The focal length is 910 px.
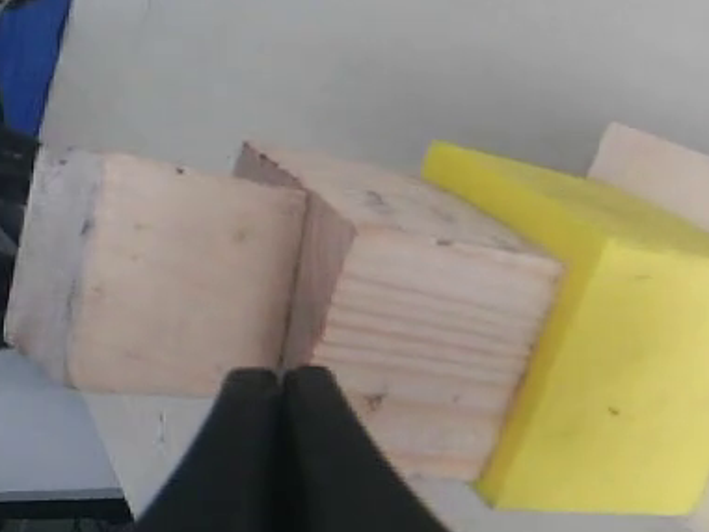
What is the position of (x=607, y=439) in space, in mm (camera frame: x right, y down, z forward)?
(53, 36, 207)

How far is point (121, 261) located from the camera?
0.15 meters

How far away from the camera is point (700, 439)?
221 mm

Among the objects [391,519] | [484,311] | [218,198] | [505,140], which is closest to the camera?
[391,519]

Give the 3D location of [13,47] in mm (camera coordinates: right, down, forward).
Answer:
(-459, -294, 1187)

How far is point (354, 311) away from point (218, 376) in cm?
2.7

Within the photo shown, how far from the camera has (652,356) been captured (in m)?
0.20

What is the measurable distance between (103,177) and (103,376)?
0.111 feet

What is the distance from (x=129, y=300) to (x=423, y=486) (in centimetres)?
29.7

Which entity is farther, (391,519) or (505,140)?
(505,140)

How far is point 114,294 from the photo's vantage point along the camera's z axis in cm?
15.3

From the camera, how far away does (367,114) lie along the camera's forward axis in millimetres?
506

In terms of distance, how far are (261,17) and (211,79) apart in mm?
79

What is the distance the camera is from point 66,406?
4.749 feet

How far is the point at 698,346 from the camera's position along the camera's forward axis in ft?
0.68

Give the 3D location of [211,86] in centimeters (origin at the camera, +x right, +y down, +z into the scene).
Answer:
(-10.9, -13.7, 68.5)

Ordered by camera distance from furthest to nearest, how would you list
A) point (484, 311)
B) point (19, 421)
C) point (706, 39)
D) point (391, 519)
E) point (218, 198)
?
point (19, 421) > point (706, 39) > point (484, 311) > point (218, 198) > point (391, 519)

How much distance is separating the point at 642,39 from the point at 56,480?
138.3 centimetres

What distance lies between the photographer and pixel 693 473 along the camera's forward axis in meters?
0.23

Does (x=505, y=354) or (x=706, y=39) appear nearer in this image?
(x=505, y=354)

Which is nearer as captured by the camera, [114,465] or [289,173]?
[289,173]

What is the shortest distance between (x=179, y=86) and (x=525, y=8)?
39.4 cm

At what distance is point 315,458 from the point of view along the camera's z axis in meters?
0.09
